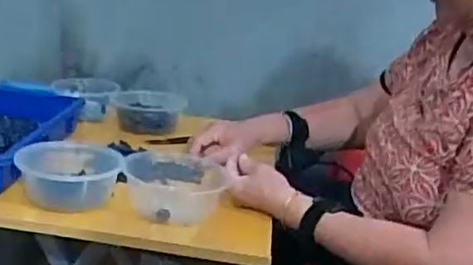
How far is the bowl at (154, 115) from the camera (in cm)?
119.1
